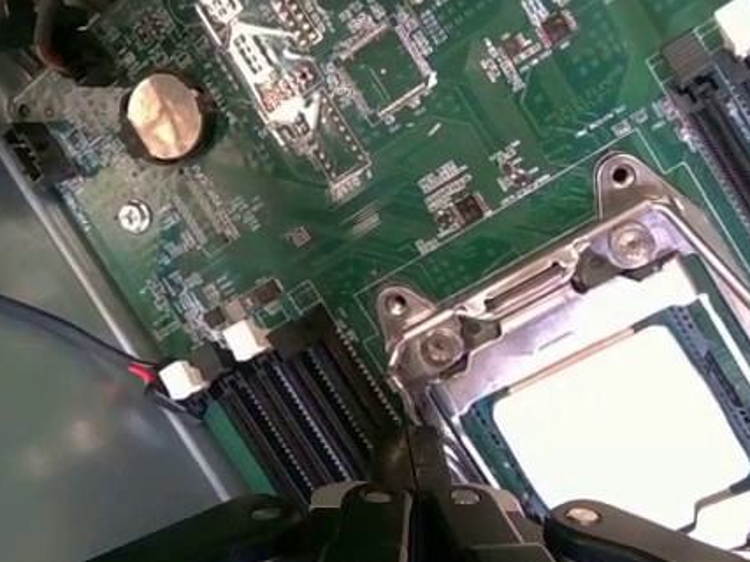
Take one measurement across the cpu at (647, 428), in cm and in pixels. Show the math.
Physical span ≈ 4.3 cm
Opposite edges: (538, 493), (710, 391)
Span in pixels = √((710 − 538)² + (493 − 391)²) = 200 px
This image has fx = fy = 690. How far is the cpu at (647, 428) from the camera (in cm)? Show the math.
Depth = focal length × physical span / span in pixels = 690 × 4.3 / 200 = 14.8 cm
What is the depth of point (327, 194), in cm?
16.1
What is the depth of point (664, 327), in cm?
14.0
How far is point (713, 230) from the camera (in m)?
0.14
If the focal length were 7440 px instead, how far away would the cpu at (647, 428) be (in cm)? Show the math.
Depth = focal length × physical span / span in pixels = 7440 × 4.3 / 200 = 160.0 cm
